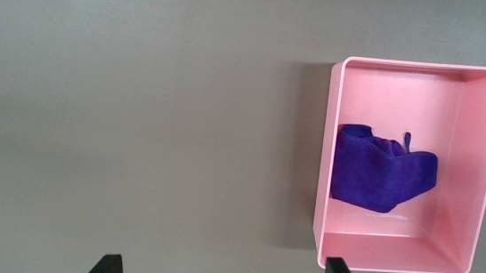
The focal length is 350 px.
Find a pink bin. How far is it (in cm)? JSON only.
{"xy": [453, 107], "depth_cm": 57.5}
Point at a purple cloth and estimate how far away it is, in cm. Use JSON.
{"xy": [377, 175], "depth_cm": 55.8}
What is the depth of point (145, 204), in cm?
61.5
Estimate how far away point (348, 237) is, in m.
0.614
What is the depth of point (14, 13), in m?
0.543
